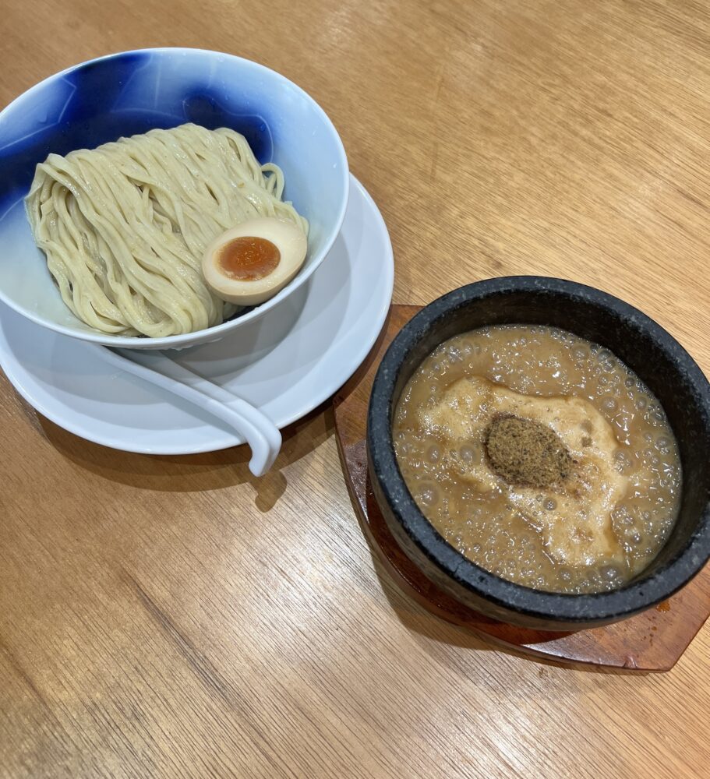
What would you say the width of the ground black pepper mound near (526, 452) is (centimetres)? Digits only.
4.0
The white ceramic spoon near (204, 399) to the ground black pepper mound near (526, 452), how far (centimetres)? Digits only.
15.6
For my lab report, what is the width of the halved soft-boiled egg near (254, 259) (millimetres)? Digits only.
40
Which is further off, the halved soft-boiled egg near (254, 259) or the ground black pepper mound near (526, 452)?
halved soft-boiled egg
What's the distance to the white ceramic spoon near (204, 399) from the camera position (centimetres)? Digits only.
44.3
